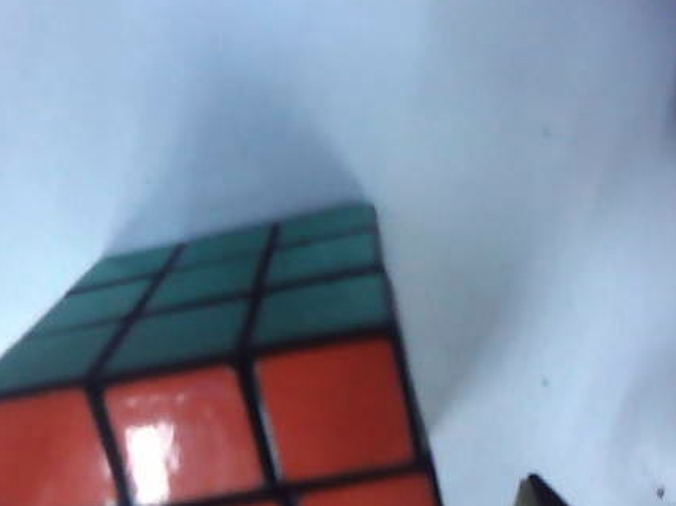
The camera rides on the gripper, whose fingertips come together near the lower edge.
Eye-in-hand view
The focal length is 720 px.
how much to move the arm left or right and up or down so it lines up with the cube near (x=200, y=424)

Left: 5 millimetres, then up: 11 millimetres.

